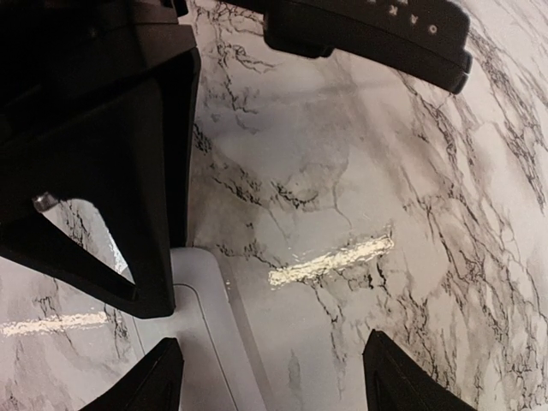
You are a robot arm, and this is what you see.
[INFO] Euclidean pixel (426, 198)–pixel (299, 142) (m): 0.073
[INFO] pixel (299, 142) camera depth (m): 0.141
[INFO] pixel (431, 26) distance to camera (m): 0.047
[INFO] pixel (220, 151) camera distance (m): 0.137
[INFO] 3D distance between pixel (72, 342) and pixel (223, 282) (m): 0.085
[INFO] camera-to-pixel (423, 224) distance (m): 0.135
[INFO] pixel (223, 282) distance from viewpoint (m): 0.117
